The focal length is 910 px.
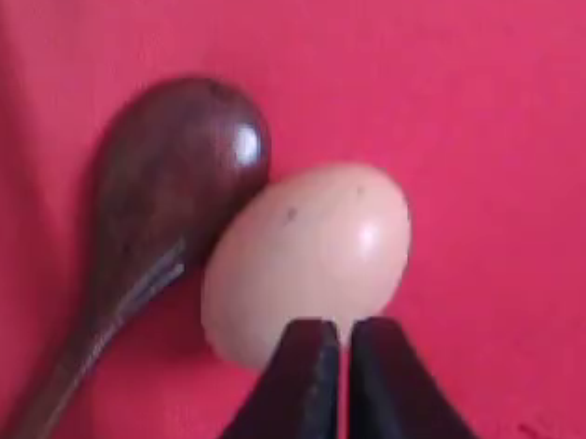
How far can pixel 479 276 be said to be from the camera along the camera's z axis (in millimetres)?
246

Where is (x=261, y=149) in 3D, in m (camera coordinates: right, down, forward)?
(-0.008, -0.018, 0.234)

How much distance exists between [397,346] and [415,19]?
14.4 centimetres

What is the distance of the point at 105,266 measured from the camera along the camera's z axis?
0.234 m

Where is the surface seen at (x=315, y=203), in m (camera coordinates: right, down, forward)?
(0.005, -0.004, 0.211)

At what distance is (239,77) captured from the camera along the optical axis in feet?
0.772

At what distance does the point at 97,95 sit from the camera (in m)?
0.234

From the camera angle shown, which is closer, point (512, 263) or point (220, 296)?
point (220, 296)

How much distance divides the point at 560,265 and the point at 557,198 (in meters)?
0.018

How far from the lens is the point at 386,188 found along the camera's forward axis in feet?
0.716

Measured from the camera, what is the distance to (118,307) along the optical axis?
0.773 ft

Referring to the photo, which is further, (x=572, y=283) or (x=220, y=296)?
(x=572, y=283)

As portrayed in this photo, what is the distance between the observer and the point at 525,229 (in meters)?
0.244

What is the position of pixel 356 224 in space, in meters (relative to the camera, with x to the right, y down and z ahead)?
(0.014, 0.001, 0.209)

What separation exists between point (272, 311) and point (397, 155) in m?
0.059

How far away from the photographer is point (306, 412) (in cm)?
9.3

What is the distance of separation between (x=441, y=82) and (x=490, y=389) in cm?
8.4

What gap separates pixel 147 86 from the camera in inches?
9.21

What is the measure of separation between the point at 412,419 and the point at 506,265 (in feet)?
0.527

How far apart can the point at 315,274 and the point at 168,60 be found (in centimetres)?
7.1
